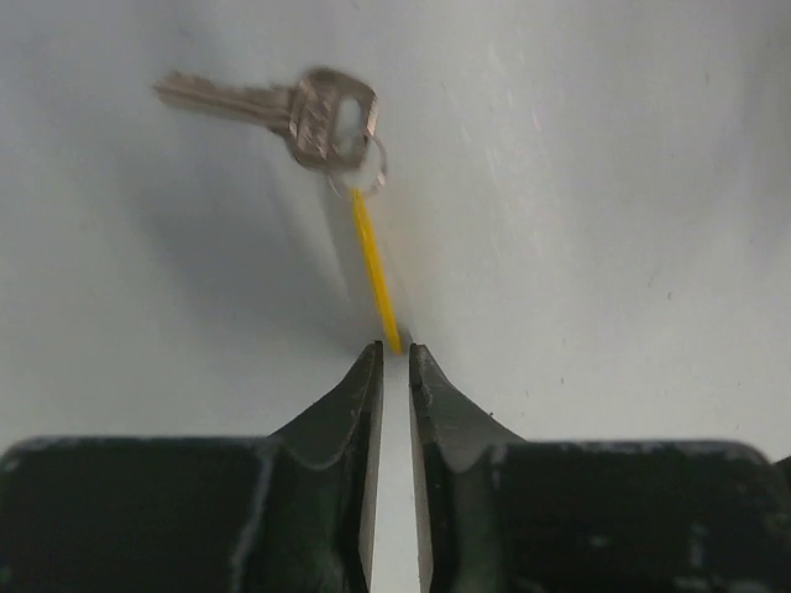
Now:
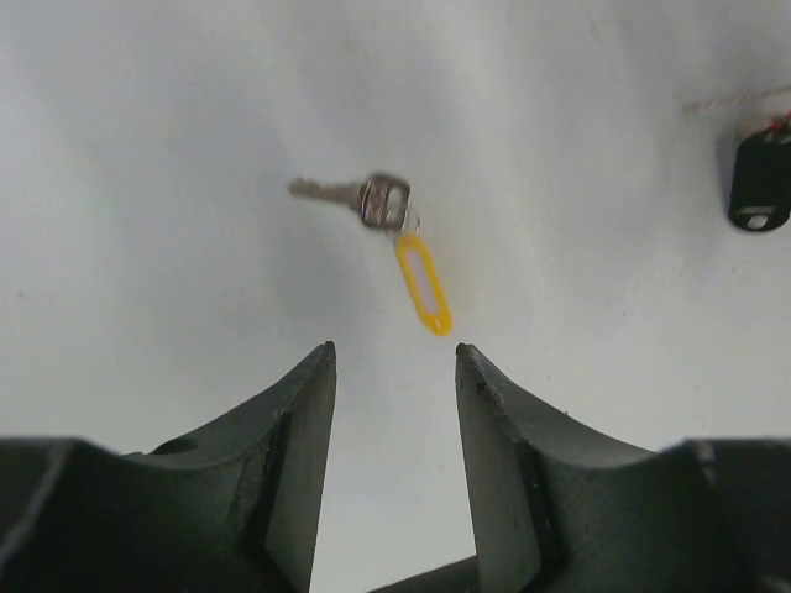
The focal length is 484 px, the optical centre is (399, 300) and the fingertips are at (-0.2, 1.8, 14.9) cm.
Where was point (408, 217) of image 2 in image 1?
[369, 152]
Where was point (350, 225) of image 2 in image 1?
[273, 160]
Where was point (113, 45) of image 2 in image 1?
out of view
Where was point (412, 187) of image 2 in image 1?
[378, 98]
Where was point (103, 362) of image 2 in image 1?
out of view
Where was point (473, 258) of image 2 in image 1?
[467, 218]
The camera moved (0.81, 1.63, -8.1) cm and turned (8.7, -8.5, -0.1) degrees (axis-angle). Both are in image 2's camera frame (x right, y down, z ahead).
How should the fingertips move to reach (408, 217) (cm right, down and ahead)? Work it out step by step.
In image 1: (369, 152)
Lens distortion: small
With the camera's turn undone = (369, 152) rotated by (-8.7, 8.5, 0.1) degrees = (441, 229)
Shift in x = 441 − 408 = 33 px
Pixels from centre = 441 − 399 = 42 px
Depth = (focal length × move right − pixels from centre × move ahead) ÷ shift = (484 × 0.81 − 42 × (-8.1)) ÷ 33 = (392.04 − (-340.2)) ÷ 33 = 732.24 ÷ 33 = 22.2 cm
Right of the camera = (x − centre x) × depth ÷ focal length = (408 − 399) × 22.2 ÷ 484 = 0.4 cm
Down from the camera = (y − centre y) × depth ÷ focal length = (217 − 300) × 22.2 ÷ 484 = -3.8 cm
Offset = (right, down, depth) − fingertips = (0.4, -3.8, 22.2) − (-0.2, 1.8, 14.9) = (0.6, -5.6, 7.3) cm
Would the fingertips close on that exact spot? no
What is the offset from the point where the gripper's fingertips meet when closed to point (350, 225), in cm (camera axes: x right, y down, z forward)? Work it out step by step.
In image 1: (273, 160)
Lens distortion: small
With the camera's turn undone = (273, 160) rotated by (-8.7, 8.5, 0.1) degrees = (350, 239)
Shift in y = 239 − 225 = 14 px
Pixels from centre = 239 − 300 = -61 px
Depth = (focal length × move down − pixels from centre × move ahead) ÷ shift = (484 × 1.63 − (-61) × (-8.1)) ÷ 14 = (788.92 − 494.1) ÷ 14 = 294.82 ÷ 14 = 21.1 cm
Right of the camera = (x − centre x) × depth ÷ focal length = (350 − 399) × 21.1 ÷ 484 = -2.1 cm
Down from the camera = (y − centre y) × depth ÷ focal length = (225 − 300) × 21.1 ÷ 484 = -3.3 cm
Offset = (right, down, depth) − fingertips = (-2.1, -3.3, 21.1) − (-0.2, 1.8, 14.9) = (-1.9, -5.1, 6.2) cm
Would the fingertips close on that exact spot? no
